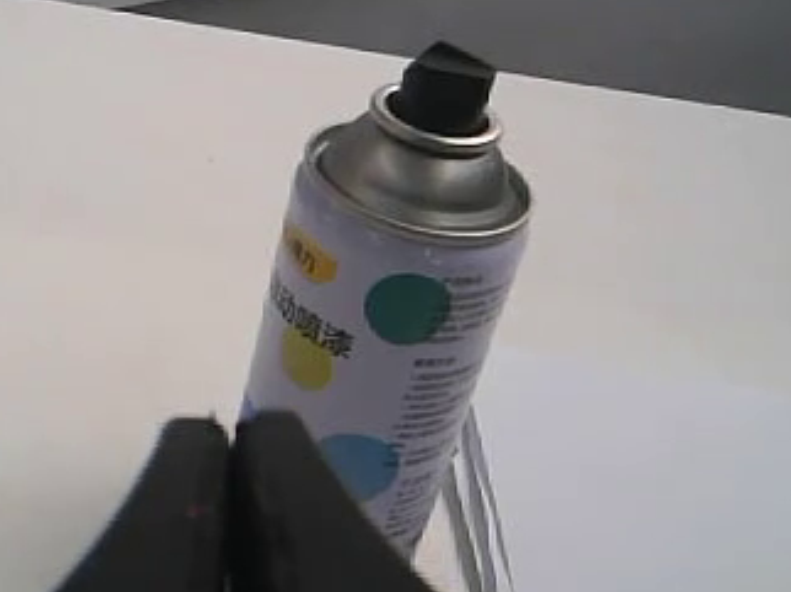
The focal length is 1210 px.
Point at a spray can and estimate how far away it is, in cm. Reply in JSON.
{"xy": [406, 222], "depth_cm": 23.2}
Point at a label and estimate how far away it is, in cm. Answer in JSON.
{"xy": [379, 320], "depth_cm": 24.1}
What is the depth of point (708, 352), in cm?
47.6
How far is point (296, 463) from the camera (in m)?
0.106
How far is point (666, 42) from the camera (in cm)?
94.3
